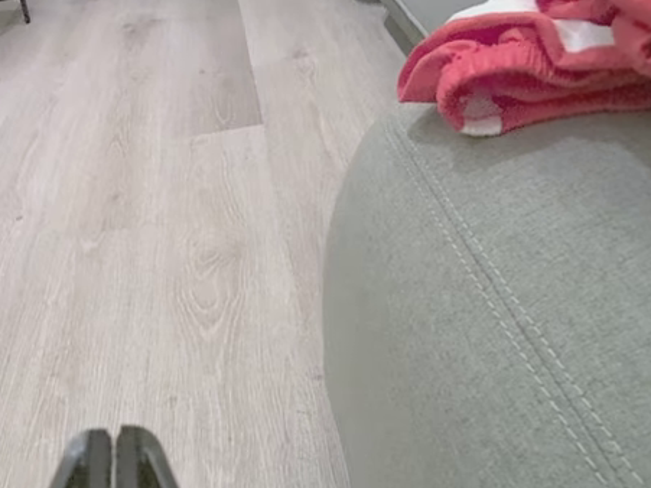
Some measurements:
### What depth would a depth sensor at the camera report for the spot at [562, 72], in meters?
0.391 m

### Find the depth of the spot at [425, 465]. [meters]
0.332 m

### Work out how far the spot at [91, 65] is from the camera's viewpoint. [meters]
1.775 m

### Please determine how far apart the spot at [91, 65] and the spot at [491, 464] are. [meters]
1.697 m

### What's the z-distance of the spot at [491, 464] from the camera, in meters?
0.292 m

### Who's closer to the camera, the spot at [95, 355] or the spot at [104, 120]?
the spot at [95, 355]

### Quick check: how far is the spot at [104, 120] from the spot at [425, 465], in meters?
1.283 m

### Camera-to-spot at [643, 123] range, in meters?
0.389 m

